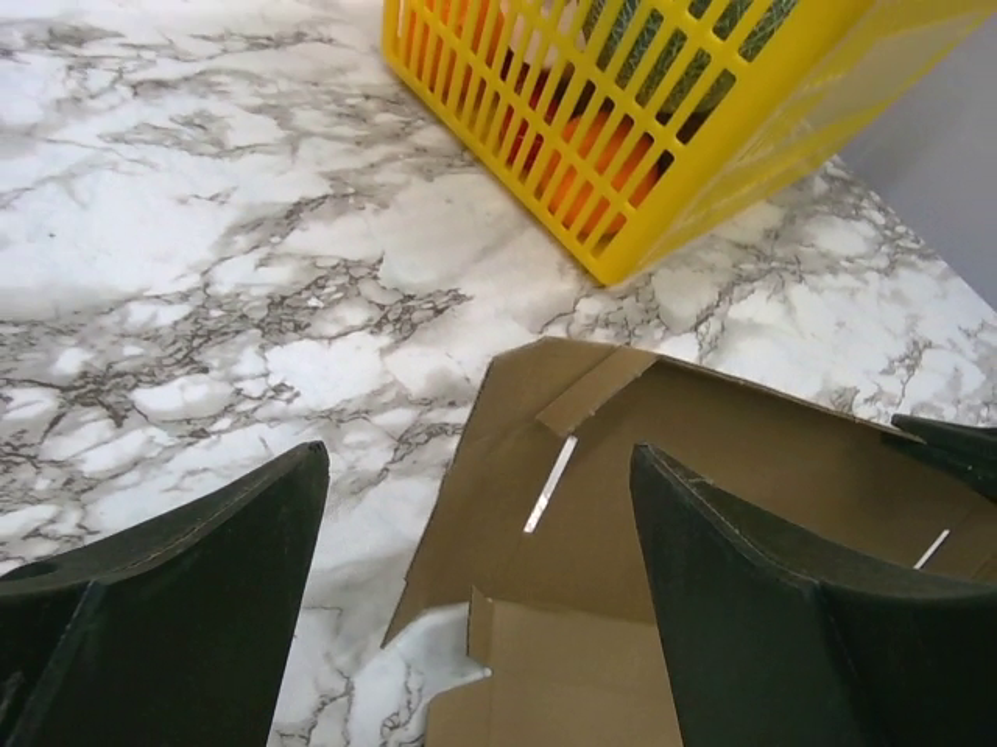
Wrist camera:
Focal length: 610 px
In the photo, does the yellow basket located at column 634, row 120 sit to the right or to the left of the fingertips?
A. left
B. right

B.

Moving the gripper left: does that take it away from the box located at column 563, row 629?
A. Yes
B. No

A.

With the yellow basket located at column 634, row 120 as the reference, is the box located at column 563, row 629 down or up on screen?
A. down
B. up

A.

